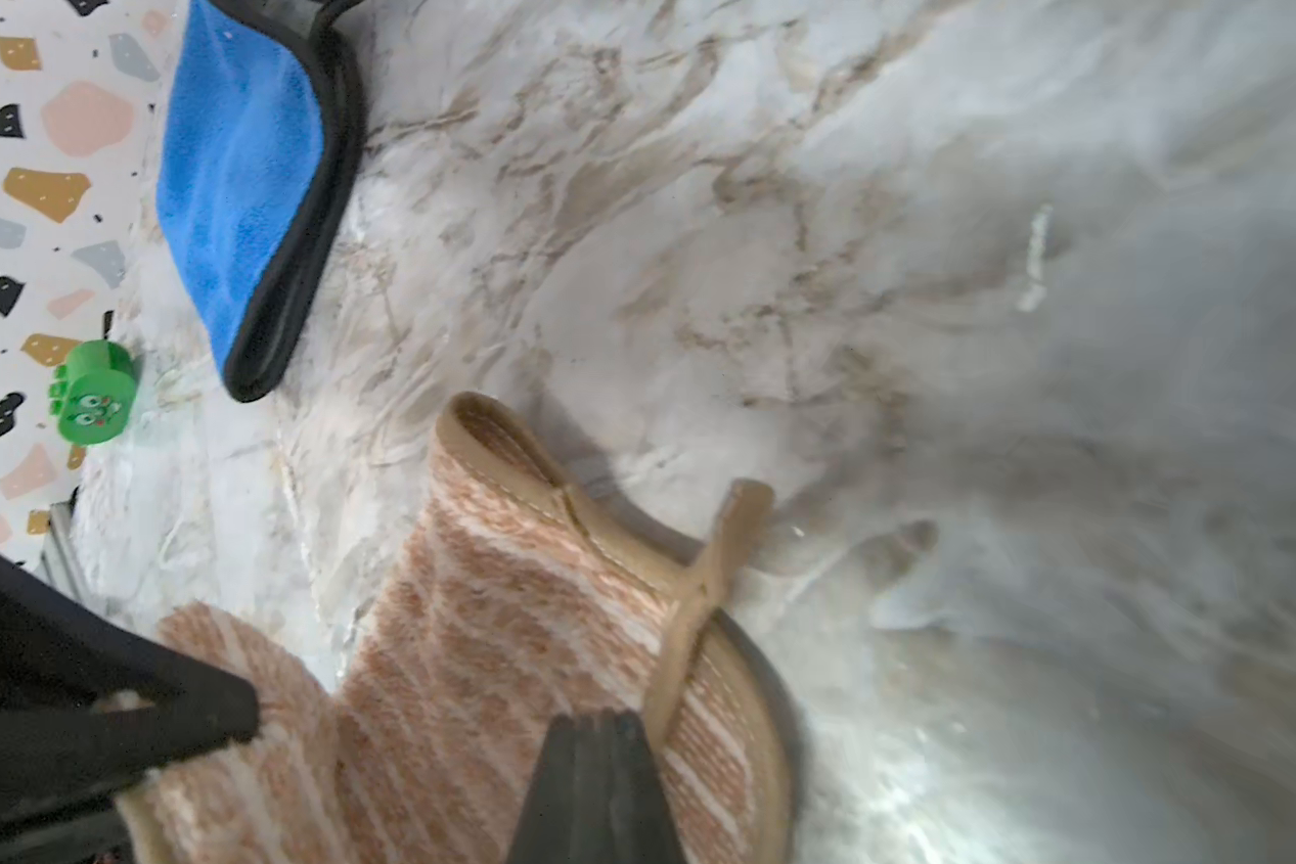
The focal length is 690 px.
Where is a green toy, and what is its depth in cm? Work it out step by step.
Pixel: (94, 407)
Edges: (75, 446), (109, 339)
Apparent span = √((109 - 75)² + (446 - 339)²) = 112 px
Actual span ≈ 7.3 cm
Depth = focal length · actual span / apparent span = 690 · 7.3 / 112 = 45.0 cm
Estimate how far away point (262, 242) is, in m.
0.297
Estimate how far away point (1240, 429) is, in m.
0.098
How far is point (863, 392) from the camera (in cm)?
13.5
